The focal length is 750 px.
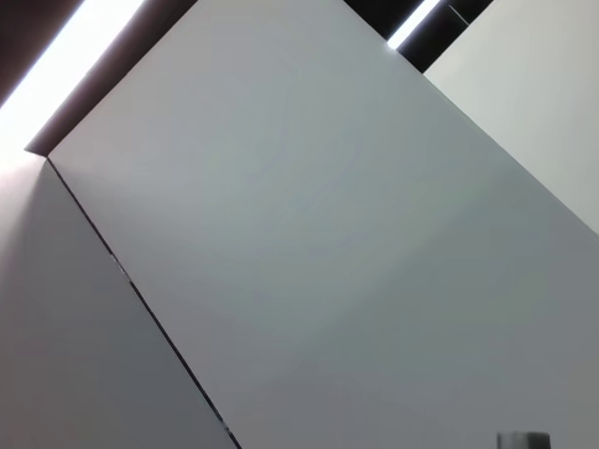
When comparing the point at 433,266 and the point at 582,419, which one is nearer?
the point at 582,419

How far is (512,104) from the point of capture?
2.976 metres

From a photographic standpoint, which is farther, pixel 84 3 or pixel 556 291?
pixel 84 3

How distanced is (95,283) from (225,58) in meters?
0.307

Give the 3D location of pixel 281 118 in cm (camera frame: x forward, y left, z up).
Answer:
(85.8, 2.0, 12.2)

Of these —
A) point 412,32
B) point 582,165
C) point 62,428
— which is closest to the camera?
point 62,428

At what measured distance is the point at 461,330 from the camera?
0.713 m

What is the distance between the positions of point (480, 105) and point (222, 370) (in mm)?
2467

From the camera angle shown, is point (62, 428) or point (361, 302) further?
point (361, 302)

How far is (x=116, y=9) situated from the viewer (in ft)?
10.466

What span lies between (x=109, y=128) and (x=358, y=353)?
1.469 feet

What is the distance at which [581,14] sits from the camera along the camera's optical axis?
2917mm

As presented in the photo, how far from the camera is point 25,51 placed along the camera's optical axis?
320.3 cm

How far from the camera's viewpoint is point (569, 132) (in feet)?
9.264

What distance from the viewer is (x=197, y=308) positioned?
0.849m

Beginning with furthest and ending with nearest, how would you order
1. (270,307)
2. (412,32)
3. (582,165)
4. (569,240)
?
(412,32) > (582,165) > (270,307) > (569,240)

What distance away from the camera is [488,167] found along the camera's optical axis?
741mm

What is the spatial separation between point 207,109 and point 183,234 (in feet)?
0.506

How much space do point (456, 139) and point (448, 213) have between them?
0.258 feet

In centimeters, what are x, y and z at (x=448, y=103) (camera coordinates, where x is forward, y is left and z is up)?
(77.4, -15.4, 12.6)

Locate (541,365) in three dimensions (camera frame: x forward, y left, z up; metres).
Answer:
(0.676, -0.217, -0.127)

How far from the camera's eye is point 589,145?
2.771m

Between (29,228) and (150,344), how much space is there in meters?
0.180
